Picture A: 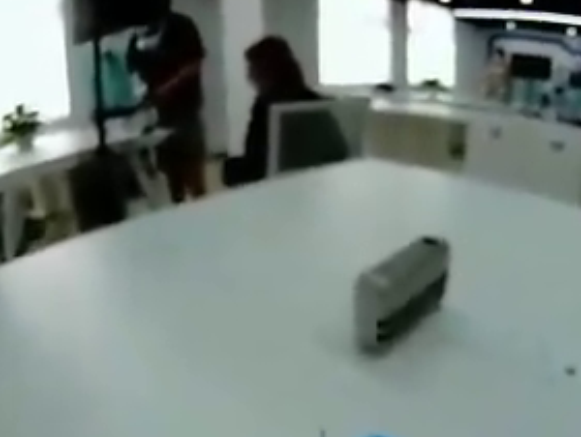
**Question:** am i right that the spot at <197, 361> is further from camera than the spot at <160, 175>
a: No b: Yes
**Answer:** a

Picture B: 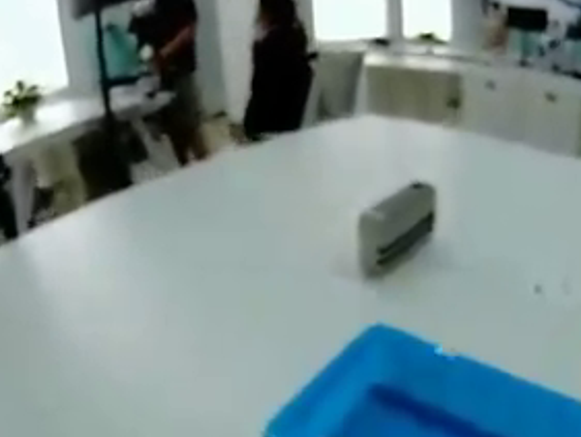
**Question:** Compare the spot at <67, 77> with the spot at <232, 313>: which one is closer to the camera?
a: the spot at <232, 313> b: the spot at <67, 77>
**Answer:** a

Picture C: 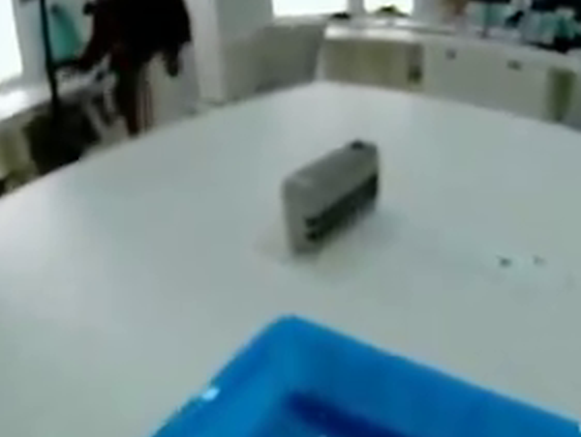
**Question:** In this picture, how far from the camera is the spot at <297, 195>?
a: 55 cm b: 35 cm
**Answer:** b

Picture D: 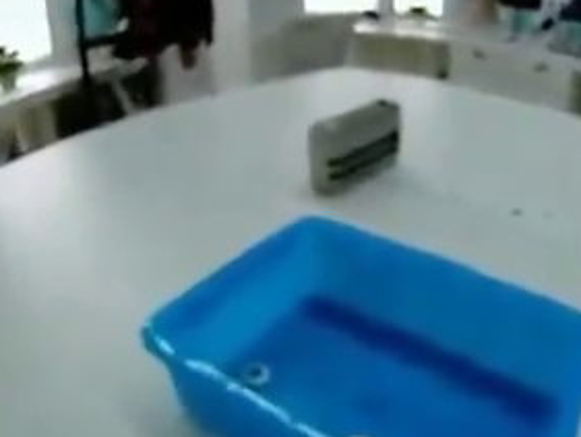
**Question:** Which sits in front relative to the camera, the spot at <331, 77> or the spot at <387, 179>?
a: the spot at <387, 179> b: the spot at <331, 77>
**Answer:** a

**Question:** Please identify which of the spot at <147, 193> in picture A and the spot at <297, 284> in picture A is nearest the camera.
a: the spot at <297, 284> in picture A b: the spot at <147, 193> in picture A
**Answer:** a

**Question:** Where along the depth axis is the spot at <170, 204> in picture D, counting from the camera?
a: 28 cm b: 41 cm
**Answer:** b

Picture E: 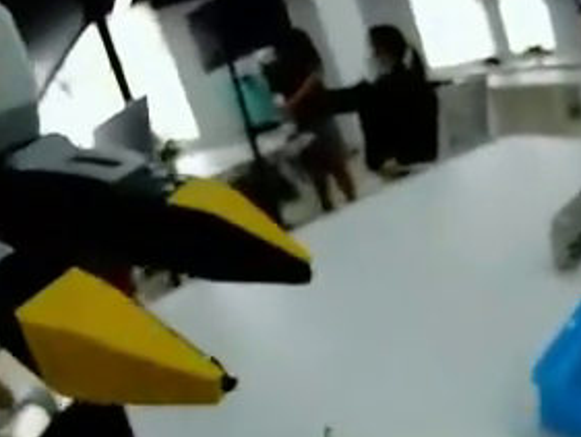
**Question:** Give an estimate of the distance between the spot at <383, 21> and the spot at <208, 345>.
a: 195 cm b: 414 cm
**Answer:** b

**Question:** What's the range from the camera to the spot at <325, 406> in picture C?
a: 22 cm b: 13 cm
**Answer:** a

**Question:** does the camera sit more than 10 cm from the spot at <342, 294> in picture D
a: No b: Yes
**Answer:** b

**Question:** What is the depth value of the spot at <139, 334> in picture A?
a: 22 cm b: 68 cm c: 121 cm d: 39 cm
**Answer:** d

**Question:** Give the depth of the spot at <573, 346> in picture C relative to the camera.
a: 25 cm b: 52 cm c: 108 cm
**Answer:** a

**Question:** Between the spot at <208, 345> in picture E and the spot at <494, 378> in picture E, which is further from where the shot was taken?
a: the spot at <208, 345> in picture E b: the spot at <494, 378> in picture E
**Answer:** a

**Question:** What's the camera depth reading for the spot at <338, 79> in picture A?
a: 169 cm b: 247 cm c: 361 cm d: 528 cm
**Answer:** d

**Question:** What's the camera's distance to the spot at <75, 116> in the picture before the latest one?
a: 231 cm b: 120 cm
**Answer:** a

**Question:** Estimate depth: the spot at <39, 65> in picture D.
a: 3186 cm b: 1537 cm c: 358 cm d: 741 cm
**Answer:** c

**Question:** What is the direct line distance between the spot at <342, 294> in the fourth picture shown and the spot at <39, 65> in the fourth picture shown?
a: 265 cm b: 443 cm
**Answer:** b

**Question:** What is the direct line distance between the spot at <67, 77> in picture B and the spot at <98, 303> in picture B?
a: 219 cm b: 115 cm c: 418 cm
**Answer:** c

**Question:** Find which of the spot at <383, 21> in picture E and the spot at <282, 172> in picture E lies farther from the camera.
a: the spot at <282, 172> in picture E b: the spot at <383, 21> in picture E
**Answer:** b

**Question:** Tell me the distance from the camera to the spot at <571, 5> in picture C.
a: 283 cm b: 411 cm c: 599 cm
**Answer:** b

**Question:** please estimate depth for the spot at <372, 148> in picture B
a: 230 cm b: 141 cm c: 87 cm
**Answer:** c

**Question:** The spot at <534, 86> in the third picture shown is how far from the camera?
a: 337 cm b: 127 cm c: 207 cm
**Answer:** c

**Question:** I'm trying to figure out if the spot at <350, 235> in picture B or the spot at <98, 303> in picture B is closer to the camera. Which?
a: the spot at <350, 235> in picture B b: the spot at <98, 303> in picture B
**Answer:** b

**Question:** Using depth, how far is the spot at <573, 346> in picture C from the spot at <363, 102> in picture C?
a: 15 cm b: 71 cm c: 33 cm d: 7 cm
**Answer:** b

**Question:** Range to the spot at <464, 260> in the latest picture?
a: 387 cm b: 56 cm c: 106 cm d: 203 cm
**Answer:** b

